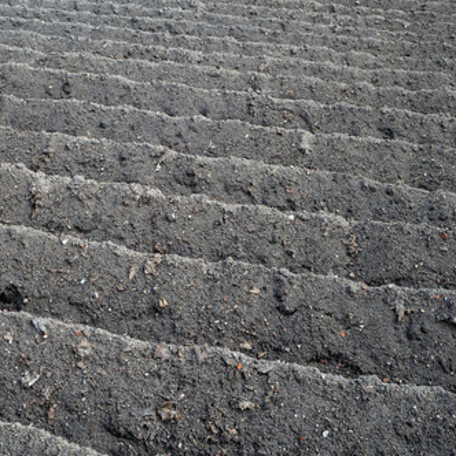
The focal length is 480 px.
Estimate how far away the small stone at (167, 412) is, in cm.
155.1
